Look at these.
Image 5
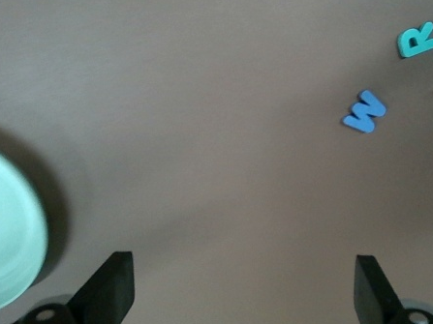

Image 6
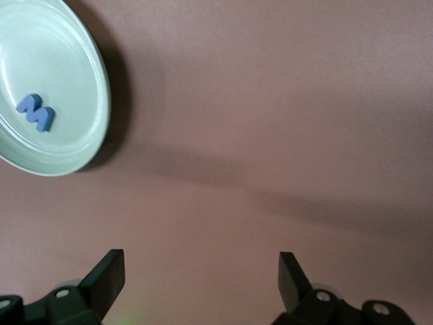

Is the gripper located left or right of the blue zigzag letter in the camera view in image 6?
Right.
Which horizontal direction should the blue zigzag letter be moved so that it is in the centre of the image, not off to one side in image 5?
Left.
